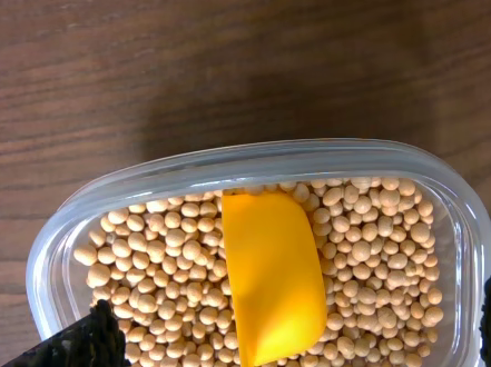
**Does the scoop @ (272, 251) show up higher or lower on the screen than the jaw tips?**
higher

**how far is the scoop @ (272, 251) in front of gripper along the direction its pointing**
around 1.5 in

